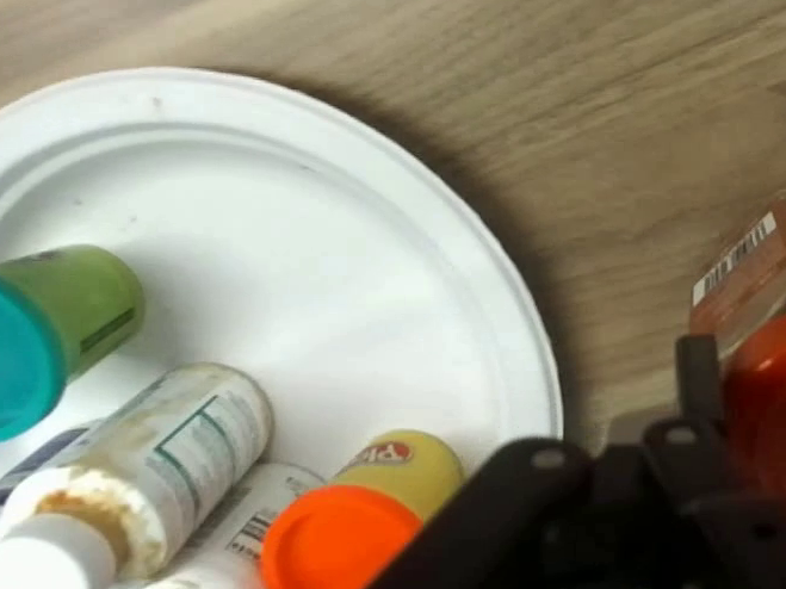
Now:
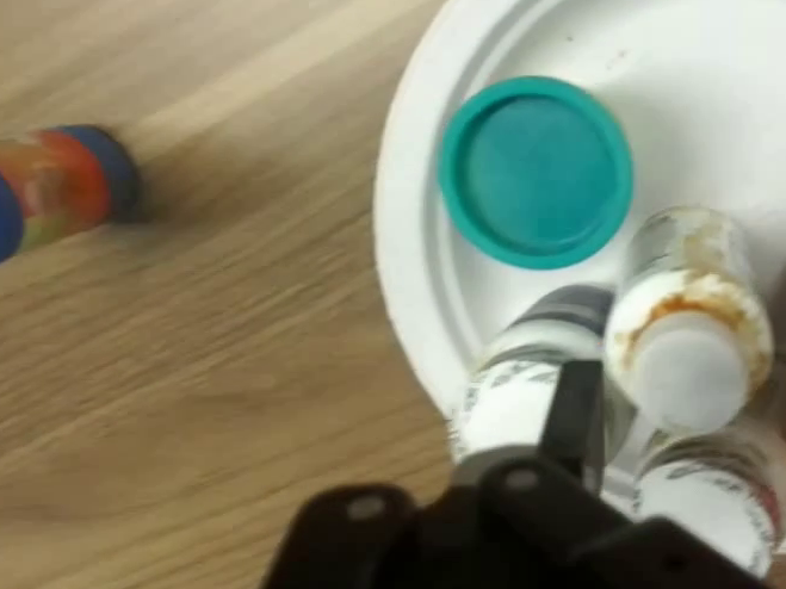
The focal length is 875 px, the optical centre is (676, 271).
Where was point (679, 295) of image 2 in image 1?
[62, 491]
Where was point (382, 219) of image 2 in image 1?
out of view
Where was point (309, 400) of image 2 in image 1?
out of view
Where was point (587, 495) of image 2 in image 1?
on the gripper
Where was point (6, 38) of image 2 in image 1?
out of view
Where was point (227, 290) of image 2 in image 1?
out of view
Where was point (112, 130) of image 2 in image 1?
out of view
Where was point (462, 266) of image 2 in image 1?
out of view
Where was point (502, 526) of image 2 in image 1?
on the gripper
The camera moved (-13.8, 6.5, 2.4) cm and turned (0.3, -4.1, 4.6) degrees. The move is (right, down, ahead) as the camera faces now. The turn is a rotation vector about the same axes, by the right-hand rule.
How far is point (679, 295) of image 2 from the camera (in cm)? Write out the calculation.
In image 1: (62, 491)
Lens distortion: small
Corrected for the turn = (62, 491) rotated by (-0.3, 4.1, -4.6) degrees = (169, 530)
Shift in x = 169 - 679 = -510 px
Pixels from centre = 169 - 676 = -507 px
Depth = (focal length * move right - pixels from centre * move ahead) / shift = (875 * (-13.8) - (-507) * 2.4) / (-510) = (-12075 - (-1216.8)) / (-510) = -10858.2 / (-510) = 21.3 cm
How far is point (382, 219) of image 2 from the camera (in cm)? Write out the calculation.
In image 1: out of view, so can't triangulate
Depth by eye: about 27.3 cm
